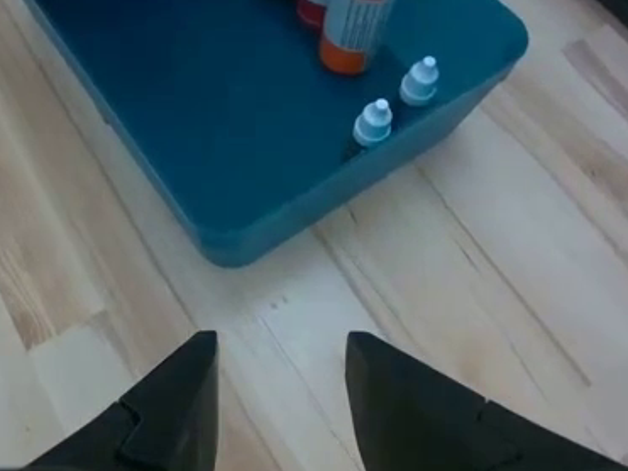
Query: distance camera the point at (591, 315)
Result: The point at (591, 315) sits about 29.8 cm away.
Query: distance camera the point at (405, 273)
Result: The point at (405, 273) sits about 29.5 cm away.
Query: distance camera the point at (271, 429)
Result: The point at (271, 429) sits about 25.4 cm away.
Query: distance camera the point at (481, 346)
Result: The point at (481, 346) sits about 28.4 cm away.
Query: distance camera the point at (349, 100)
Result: The point at (349, 100) sits about 33.3 cm away.
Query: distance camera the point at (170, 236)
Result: The point at (170, 236) sits about 28.6 cm away.
